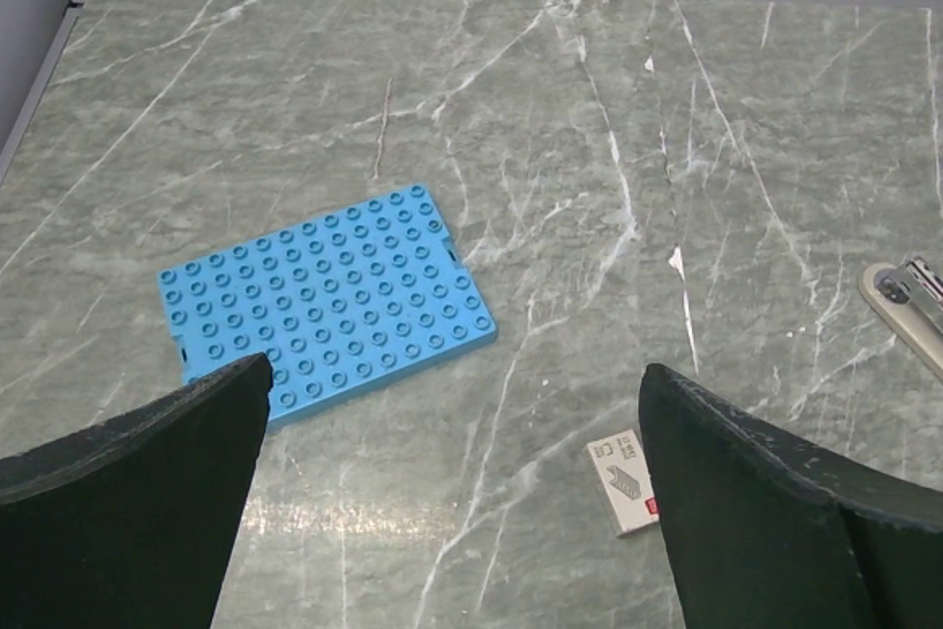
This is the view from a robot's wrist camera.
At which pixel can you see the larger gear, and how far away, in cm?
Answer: I'd need a view that shows the larger gear, and this one doesn't.
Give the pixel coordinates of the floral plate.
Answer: I can't see the floral plate here.
